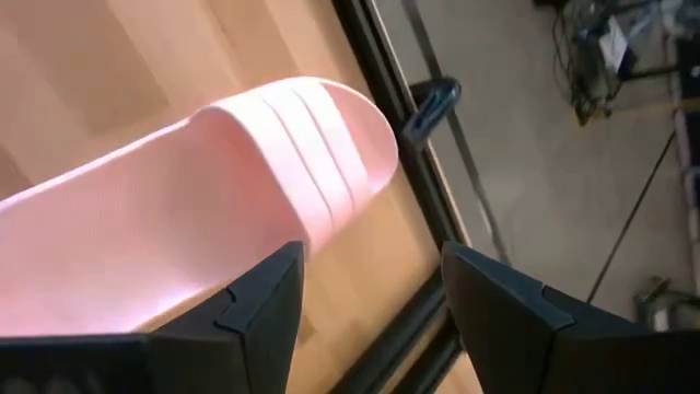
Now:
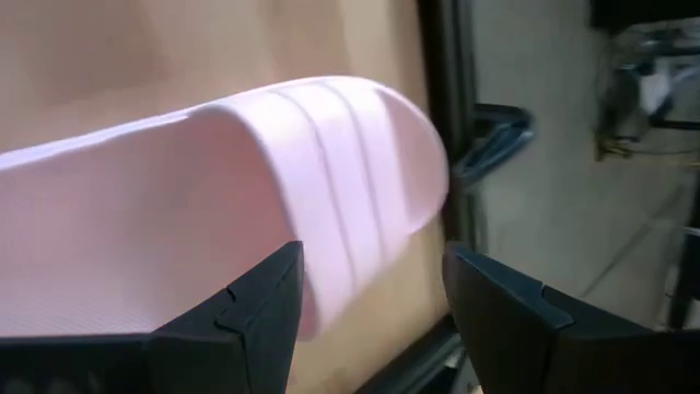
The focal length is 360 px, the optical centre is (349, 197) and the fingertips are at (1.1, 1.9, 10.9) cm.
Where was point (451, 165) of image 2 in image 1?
[398, 132]
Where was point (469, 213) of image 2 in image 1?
[428, 167]
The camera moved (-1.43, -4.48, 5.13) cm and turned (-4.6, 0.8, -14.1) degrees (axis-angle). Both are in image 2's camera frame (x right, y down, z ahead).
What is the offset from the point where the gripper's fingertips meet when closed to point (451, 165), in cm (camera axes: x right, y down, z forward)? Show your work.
In image 1: (398, 132)
Lens distortion: small
With the camera's turn undone = (398, 132) rotated by (4.6, -0.8, 14.1) degrees = (412, 116)
Disparity in y = 116 - 165 = -49 px
Pixels from centre = 116 - 197 = -81 px
Depth = (focal length × move down - pixels from centre × move ahead) / disparity = (360 × (-4.48) - (-81) × 5.13) / (-49) = (-1612.8 - (-415.53)) / (-49) = -1197.27 / (-49) = 24.4 cm
Right of the camera = (x - centre x) × depth / focal length = (451 - 349) × 24.4 / 360 = 6.9 cm
Down from the camera = (y - centre y) × depth / focal length = (165 - 197) × 24.4 / 360 = -2.2 cm
Offset = (right, down, depth) - fingertips = (6.9, -2.2, 24.4) - (1.1, 1.9, 10.9) = (5.8, -4.1, 13.5) cm
If I closed now, would that point be between the fingertips? no
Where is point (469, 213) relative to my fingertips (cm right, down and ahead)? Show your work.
In image 1: (428, 167)
Lens distortion: small
With the camera's turn undone = (428, 167) rotated by (4.6, -0.8, 14.1) degrees = (432, 158)
Disparity in y = 158 - 213 = -55 px
Pixels from centre = 158 - 197 = -39 px
Depth = (focal length × move down - pixels from centre × move ahead) / disparity = (360 × (-4.48) - (-39) × 5.13) / (-55) = (-1612.8 - (-200.07)) / (-55) = -1412.73 / (-55) = 25.7 cm
Right of the camera = (x - centre x) × depth / focal length = (469 - 349) × 25.7 / 360 = 8.6 cm
Down from the camera = (y - centre y) × depth / focal length = (213 - 197) × 25.7 / 360 = 1.1 cm
Offset = (right, down, depth) - fingertips = (8.6, 1.1, 25.7) - (1.1, 1.9, 10.9) = (7.5, -0.8, 14.8) cm
If I closed now, would that point be between the fingertips? no
